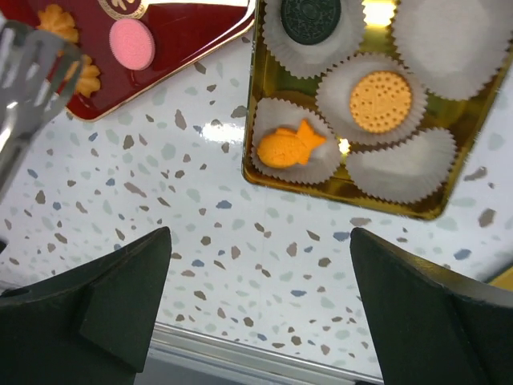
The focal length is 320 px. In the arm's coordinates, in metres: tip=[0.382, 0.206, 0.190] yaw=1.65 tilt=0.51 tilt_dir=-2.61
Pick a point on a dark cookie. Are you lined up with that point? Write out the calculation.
Dark cookie: pixel (309, 20)
Going straight down, the gripper lands at: (303, 149)
Offset right in the picture ≈ 0.001 m
Offset up in the picture ≈ 0.103 m
Picture right, in the arm's axes = (cos(yaw), sin(yaw)) = (cos(1.65), sin(1.65)) = (-0.079, 0.997)
Picture up, in the arm's axes = (-sin(yaw), cos(yaw)) = (-0.997, -0.079)
Move = offset right × picture right + offset up × picture up = 0.001 × (-0.079, 0.997) + 0.103 × (-0.997, -0.079) = (-0.103, -0.007) m
Goal = tip + move = (0.382, 0.206) + (-0.103, -0.007) = (0.279, 0.199) m
Length of the move = √((-0.103)² + (-0.007)²) = 0.103 m
Lined up (within 0.02 m)? 0.103 ≥ 0.02, so no
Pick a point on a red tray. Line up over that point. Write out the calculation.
Red tray: pixel (187, 30)
Going straight down, the gripper lands at: (303, 149)
Offset right in the picture ≈ -0.109 m
Offset up in the picture ≈ 0.100 m
Picture right, in the arm's axes = (cos(yaw), sin(yaw)) = (cos(1.65), sin(1.65)) = (-0.079, 0.997)
Picture up, in the arm's axes = (-sin(yaw), cos(yaw)) = (-0.997, -0.079)
Move = offset right × picture right + offset up × picture up = -0.109 × (-0.079, 0.997) + 0.100 × (-0.997, -0.079) = (-0.091, -0.117) m
Goal = tip + move = (0.382, 0.206) + (-0.091, -0.117) = (0.291, 0.089) m
Length of the move = √((-0.091)² + (-0.117)²) = 0.148 m
Lined up already (within 0.02 m)? 0.148 ≥ 0.02, so no
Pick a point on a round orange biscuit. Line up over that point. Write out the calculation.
Round orange biscuit: pixel (380, 102)
Going straight down, the gripper lands at: (303, 149)
Offset right in the picture ≈ 0.061 m
Offset up in the picture ≈ 0.044 m
Picture right, in the arm's axes = (cos(yaw), sin(yaw)) = (cos(1.65), sin(1.65)) = (-0.079, 0.997)
Picture up, in the arm's axes = (-sin(yaw), cos(yaw)) = (-0.997, -0.079)
Move = offset right × picture right + offset up × picture up = 0.061 × (-0.079, 0.997) + 0.044 × (-0.997, -0.079) = (-0.049, 0.057) m
Goal = tip + move = (0.382, 0.206) + (-0.049, 0.057) = (0.333, 0.263) m
Length of the move = √((-0.049)² + 0.057²) = 0.075 m
Lined up already (within 0.02 m)? 0.075 ≥ 0.02, so no
